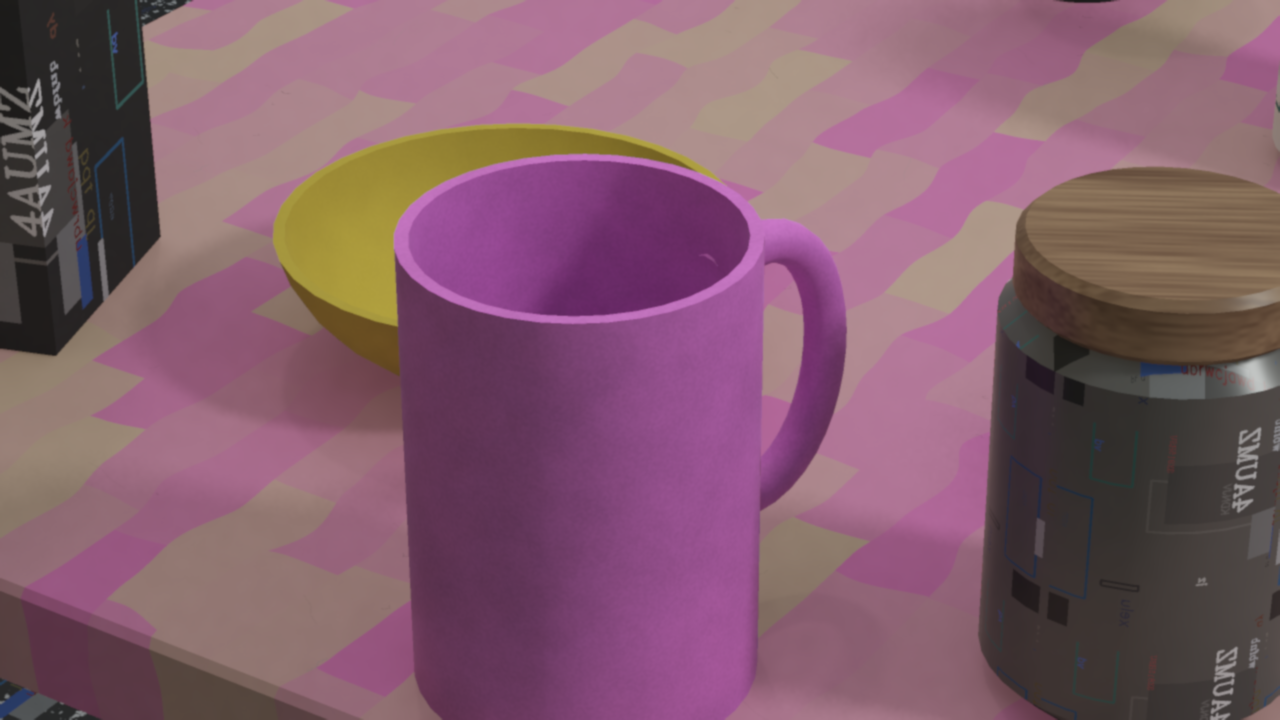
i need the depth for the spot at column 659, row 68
991 millimetres.
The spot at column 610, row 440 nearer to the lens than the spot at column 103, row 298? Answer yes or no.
yes
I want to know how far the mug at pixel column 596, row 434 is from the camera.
The camera is 635 millimetres from the mug at pixel column 596, row 434.
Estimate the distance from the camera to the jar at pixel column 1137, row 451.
That's 640 millimetres.
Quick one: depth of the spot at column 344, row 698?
The spot at column 344, row 698 sits about 696 millimetres away.
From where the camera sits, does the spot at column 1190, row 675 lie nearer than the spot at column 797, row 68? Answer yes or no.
yes
